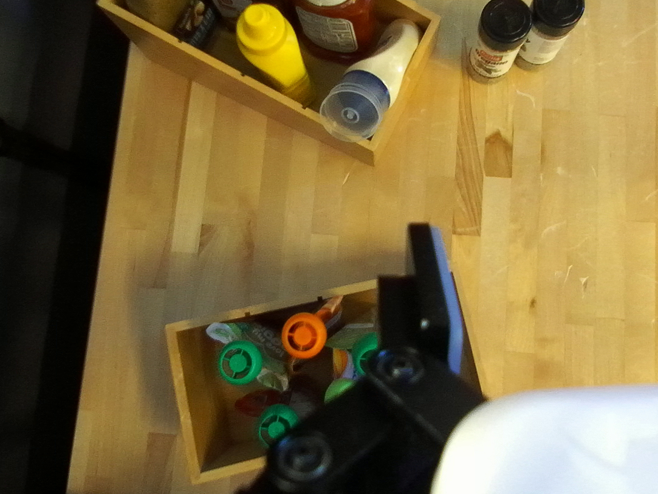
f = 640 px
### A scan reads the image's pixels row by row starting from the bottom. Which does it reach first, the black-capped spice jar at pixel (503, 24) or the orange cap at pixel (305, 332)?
the orange cap

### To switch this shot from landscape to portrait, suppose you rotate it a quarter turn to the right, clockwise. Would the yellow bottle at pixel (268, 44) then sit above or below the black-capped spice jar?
above

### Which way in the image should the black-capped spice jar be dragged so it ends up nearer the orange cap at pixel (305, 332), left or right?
left

